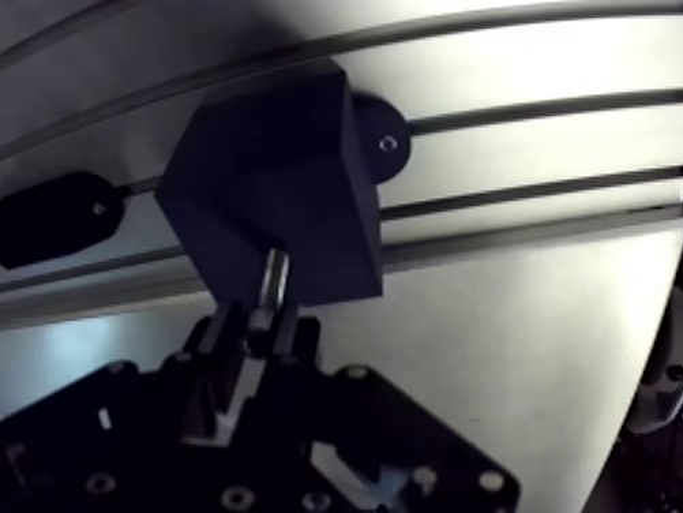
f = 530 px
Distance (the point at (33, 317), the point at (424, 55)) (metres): 0.329
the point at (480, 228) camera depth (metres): 0.287
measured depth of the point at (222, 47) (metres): 0.218
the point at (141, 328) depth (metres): 0.345
